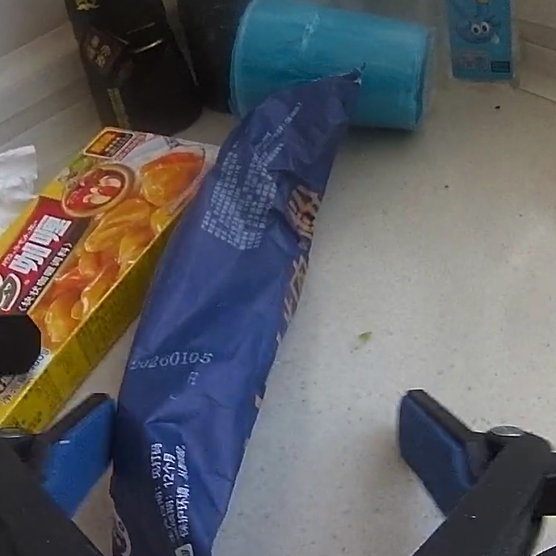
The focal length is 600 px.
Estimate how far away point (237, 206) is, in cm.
18.9
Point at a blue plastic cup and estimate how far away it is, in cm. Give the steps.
Pixel: (287, 41)
Edges: (232, 51), (427, 70)
Span in pixels = sqrt((427 - 232)^2 + (70 - 51)^2) = 196 px
True span: about 8.3 cm
Distance from the camera = focal length * true span / span in pixels = 600 * 8.3 / 196 = 25.4 cm
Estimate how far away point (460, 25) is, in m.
0.266
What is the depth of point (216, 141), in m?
0.304
